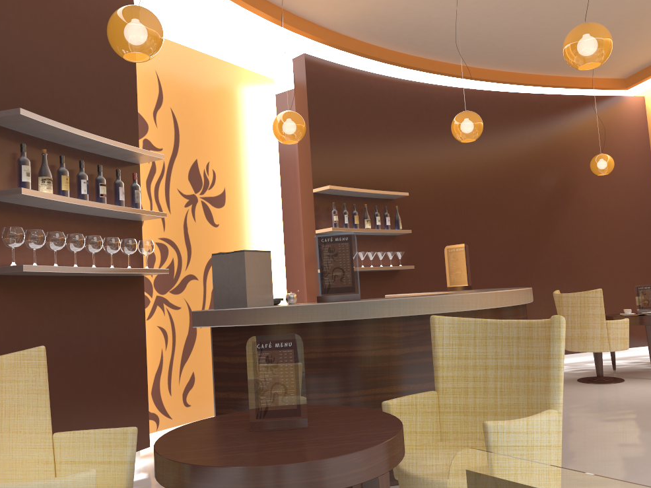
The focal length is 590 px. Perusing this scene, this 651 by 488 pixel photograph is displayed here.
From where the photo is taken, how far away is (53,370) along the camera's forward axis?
3.65 m

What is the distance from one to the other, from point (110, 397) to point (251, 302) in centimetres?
142

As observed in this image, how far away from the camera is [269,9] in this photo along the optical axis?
565 cm

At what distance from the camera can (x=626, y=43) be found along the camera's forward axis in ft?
23.8

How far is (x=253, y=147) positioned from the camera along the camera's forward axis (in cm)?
675

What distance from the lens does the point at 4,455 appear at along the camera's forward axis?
2148 millimetres

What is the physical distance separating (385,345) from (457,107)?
5.37 meters

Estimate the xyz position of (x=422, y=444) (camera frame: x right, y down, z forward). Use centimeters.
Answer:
(43, 89, 259)

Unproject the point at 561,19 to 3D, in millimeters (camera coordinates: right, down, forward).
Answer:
(2615, -2487, 6458)

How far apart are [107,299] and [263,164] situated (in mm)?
3128

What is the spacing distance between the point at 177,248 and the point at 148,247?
1.44m

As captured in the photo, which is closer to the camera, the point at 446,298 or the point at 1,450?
the point at 1,450

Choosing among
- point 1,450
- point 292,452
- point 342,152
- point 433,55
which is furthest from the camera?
point 433,55

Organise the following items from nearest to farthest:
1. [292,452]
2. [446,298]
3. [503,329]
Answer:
[292,452] < [503,329] < [446,298]

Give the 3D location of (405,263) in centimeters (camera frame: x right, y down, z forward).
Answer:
(98, 23, 713)

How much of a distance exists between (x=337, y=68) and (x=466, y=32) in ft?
4.96

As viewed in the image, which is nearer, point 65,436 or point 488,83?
point 65,436

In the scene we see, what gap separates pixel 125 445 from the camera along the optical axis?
7.49ft

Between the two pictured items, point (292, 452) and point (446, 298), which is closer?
point (292, 452)

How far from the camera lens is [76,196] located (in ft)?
13.0

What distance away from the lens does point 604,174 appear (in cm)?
791

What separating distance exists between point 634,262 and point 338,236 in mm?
6664

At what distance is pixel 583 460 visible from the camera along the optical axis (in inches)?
145
